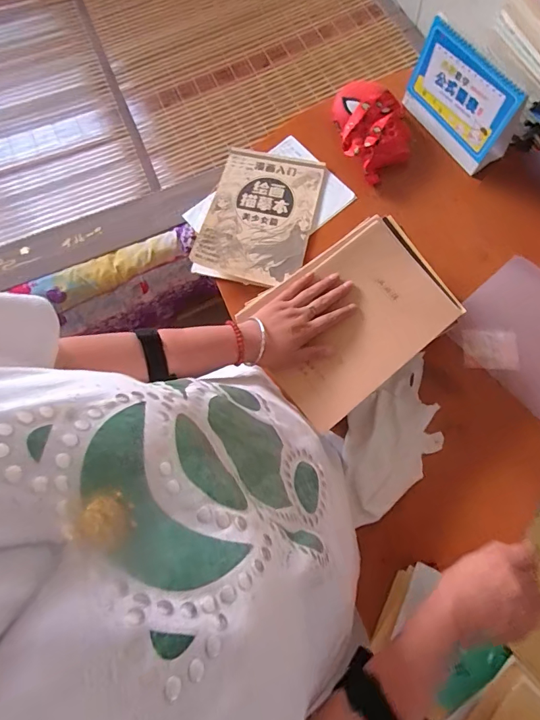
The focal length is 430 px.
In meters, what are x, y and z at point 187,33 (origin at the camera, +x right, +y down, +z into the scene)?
(-0.239, -0.958, 1.173)

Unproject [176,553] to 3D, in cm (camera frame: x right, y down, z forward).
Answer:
(-4.4, 9.5, 24.8)

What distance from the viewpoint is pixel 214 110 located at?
1.170 meters

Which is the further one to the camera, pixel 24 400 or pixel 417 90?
pixel 417 90

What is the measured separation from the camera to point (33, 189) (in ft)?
3.752

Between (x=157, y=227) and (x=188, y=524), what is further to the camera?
(x=157, y=227)

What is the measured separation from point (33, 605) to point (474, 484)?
56.3cm

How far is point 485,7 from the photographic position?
919mm

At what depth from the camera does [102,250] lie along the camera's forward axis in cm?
107.5

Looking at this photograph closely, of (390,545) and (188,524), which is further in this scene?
(390,545)

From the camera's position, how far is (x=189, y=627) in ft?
0.738

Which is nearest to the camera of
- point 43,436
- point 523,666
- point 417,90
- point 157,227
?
point 43,436

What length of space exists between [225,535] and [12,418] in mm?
125

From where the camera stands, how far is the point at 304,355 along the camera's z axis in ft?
1.877

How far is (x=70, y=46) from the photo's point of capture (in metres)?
1.185

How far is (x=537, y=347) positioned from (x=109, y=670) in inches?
28.07

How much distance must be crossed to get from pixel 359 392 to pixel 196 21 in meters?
1.261

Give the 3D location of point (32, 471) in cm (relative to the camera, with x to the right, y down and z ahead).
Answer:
(-10.7, 4.8, 23.1)

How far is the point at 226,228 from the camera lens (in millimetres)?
722

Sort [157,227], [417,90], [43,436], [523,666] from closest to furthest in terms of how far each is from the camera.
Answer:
[43,436], [523,666], [417,90], [157,227]

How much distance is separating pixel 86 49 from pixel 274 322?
3.809ft

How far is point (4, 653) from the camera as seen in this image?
0.606 ft

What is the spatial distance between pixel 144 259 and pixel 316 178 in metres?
0.495
